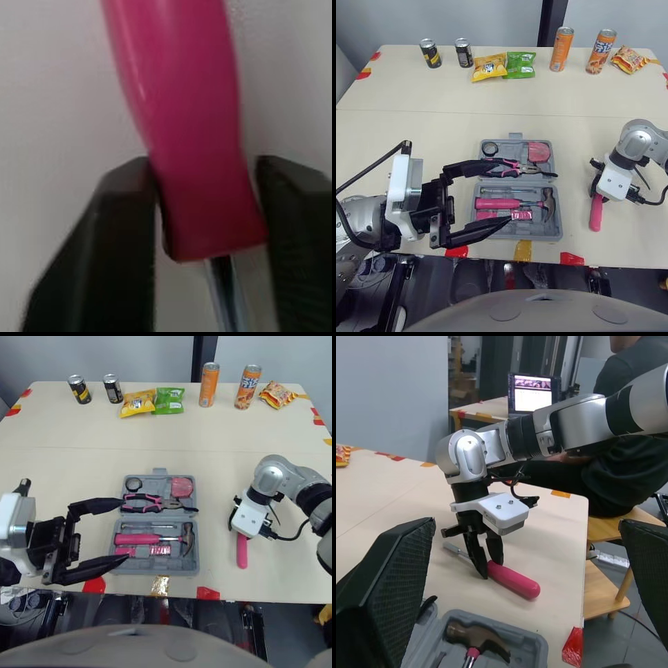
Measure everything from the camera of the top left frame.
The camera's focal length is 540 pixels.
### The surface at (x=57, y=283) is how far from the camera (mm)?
69

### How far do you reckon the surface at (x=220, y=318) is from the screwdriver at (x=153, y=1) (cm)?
5.5

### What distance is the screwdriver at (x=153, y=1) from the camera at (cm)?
7.9

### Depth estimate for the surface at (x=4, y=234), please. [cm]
10.2

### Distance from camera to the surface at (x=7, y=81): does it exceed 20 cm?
no

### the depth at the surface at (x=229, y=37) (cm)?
8.5

